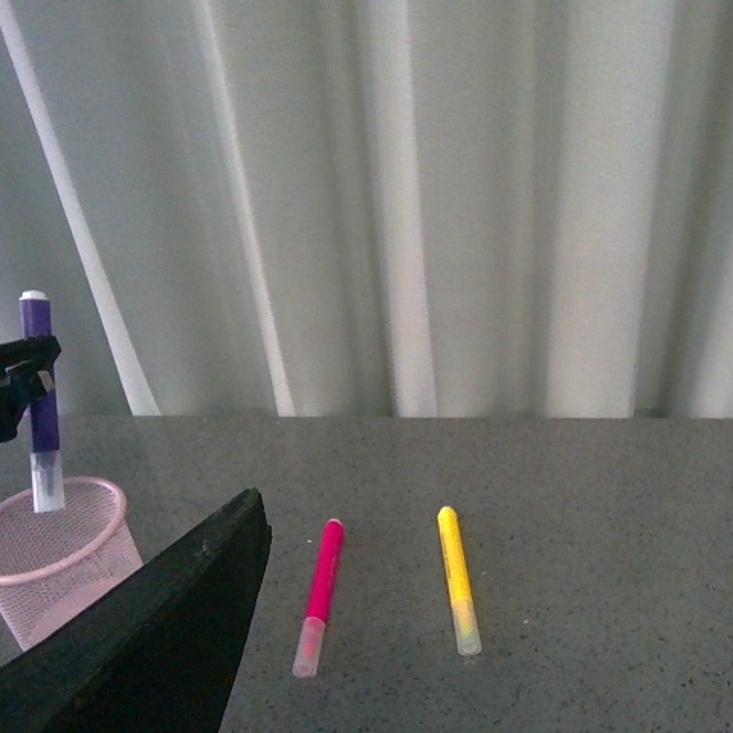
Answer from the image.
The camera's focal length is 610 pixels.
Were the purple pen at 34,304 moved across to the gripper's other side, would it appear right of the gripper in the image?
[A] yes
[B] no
A
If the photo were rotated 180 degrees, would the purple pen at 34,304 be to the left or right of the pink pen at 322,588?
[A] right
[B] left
A
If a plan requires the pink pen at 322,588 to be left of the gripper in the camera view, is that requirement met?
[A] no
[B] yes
B
